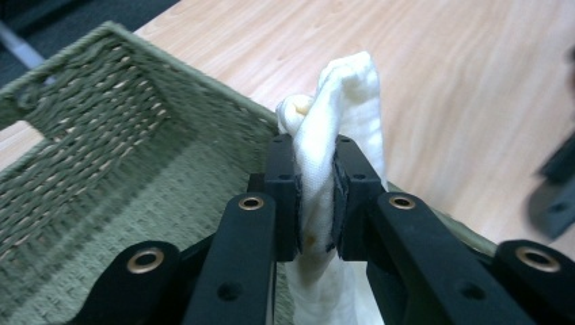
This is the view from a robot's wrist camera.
In this image, the depth of the surface at column 265, row 54 is roughly 35.7 cm.
In this image, the depth of the surface at column 117, row 174 is roughly 27.4 cm.
In this image, the depth of the surface at column 128, row 236 is roughly 24.6 cm.
In this image, the depth of the surface at column 182, row 144 is roughly 28.8 cm.
